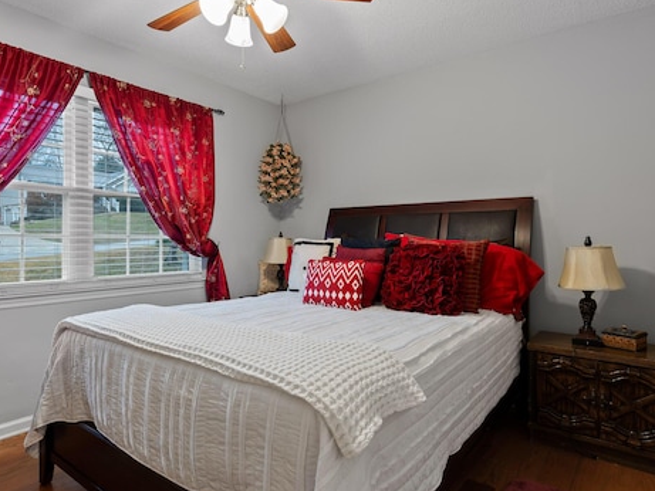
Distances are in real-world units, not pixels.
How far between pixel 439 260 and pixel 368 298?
0.51m

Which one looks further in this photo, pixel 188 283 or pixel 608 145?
pixel 188 283

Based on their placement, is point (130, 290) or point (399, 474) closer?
point (399, 474)

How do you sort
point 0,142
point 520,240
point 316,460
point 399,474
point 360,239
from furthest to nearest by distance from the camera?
1. point 360,239
2. point 520,240
3. point 0,142
4. point 399,474
5. point 316,460

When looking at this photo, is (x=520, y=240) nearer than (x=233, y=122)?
Yes

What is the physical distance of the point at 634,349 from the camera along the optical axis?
234cm

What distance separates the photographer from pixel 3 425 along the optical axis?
2520 millimetres

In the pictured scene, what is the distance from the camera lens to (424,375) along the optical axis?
5.13 feet

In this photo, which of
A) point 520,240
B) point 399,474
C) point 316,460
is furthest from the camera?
point 520,240

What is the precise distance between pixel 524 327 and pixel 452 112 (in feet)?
5.62

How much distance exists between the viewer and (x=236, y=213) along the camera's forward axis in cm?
398

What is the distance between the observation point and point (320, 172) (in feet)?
13.7

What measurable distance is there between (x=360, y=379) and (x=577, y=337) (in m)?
1.89

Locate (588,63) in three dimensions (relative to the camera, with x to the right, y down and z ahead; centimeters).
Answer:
(173, -121, 282)

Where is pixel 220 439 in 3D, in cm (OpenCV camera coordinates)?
(-33, 59, 127)

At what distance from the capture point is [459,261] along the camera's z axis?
2.55 meters

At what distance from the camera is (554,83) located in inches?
116

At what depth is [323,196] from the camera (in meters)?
4.16

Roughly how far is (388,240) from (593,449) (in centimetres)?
170

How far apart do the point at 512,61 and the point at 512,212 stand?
43.8 inches

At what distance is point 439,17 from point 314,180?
191 cm

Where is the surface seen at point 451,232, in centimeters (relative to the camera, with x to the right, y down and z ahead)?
(93, -10, 321)

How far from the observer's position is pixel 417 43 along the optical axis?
3067 mm
